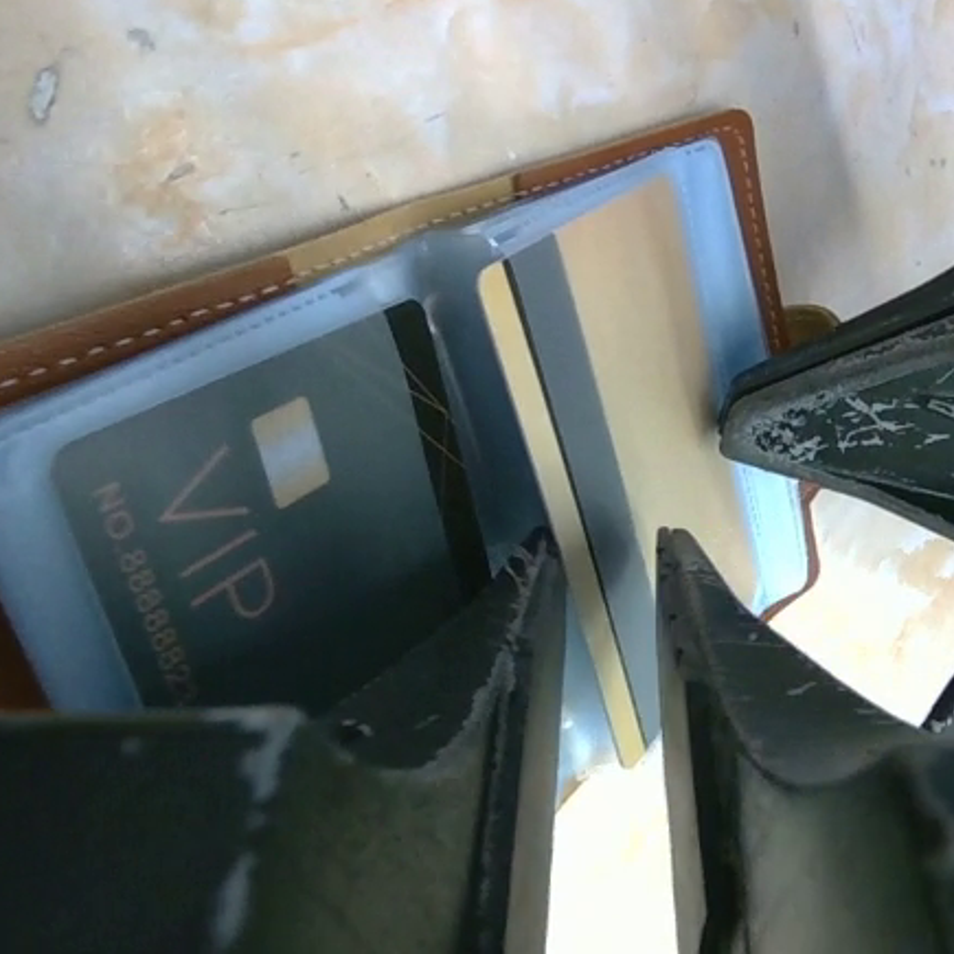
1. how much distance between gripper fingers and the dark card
Roughly 5.7 centimeters.
